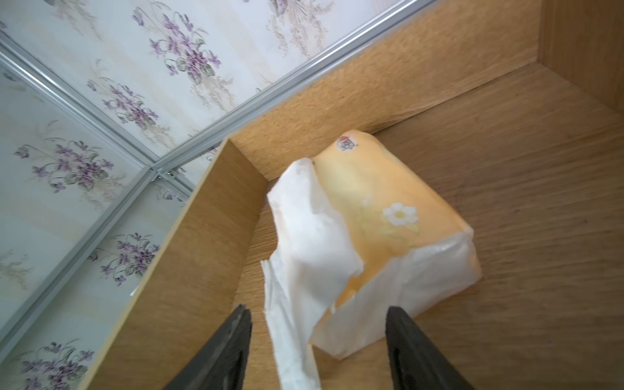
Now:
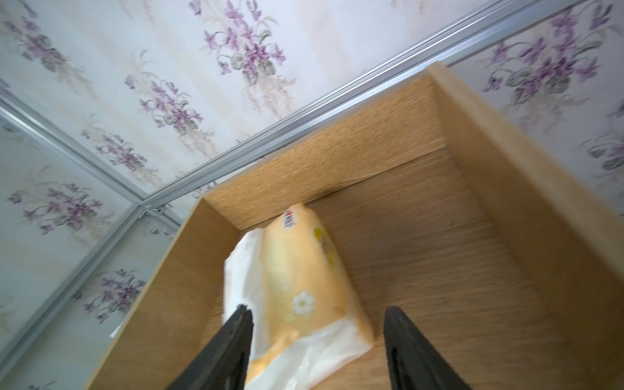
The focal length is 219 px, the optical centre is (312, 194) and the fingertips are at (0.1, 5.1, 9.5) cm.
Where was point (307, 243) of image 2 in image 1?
[382, 158]
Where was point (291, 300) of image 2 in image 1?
[380, 213]
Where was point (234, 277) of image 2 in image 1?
[285, 206]
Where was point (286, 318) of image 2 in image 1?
[379, 231]
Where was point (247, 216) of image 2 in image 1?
[278, 162]
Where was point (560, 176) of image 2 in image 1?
out of view
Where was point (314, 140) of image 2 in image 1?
[371, 55]
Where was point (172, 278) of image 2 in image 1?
[203, 218]
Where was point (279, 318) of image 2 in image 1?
[368, 233]
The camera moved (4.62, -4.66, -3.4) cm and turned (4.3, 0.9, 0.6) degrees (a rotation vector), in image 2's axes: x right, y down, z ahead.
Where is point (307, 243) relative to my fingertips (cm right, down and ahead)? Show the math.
Match in image 1: (382, 158)
Lens distortion: small
With the camera's turn undone = (382, 158) rotated by (-4.3, -0.9, -0.6) degrees = (377, 174)
Parallax in x = 377 - 307 = 70 px
Pixels from centre = 377 - 312 = 65 px
Depth = (focal length * move right - pixels from centre * move ahead) / parallax = (219 * 4.62 - 65 * (-3.4)) / 70 = (1011.78 - (-221)) / 70 = 1232.78 / 70 = 17.6 cm
Right of the camera ≈ -0.4 cm
Down from the camera ≈ 3.7 cm
Offset = (right, down, depth) - fingertips = (-0.4, 3.7, 17.6) - (0.1, 5.1, 9.5) = (-0.5, -1.4, 8.1) cm
Between the fingers? no
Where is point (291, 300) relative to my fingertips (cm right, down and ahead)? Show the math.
Match in image 1: (380, 213)
Lens distortion: small
With the camera's turn undone = (380, 213) rotated by (-4.3, -0.9, -0.6) degrees = (377, 229)
Parallax in x = 377 - 291 = 86 px
Pixels from centre = 377 - 312 = 65 px
Depth = (focal length * move right - pixels from centre * move ahead) / parallax = (219 * 4.62 - 65 * (-3.4)) / 86 = (1011.78 - (-221)) / 86 = 1232.78 / 86 = 14.3 cm
Right of the camera ≈ -1.4 cm
Down from the camera ≈ 6.5 cm
Offset = (right, down, depth) - fingertips = (-1.4, 6.5, 14.3) - (0.1, 5.1, 9.5) = (-1.5, 1.4, 4.8) cm
Between the fingers? no
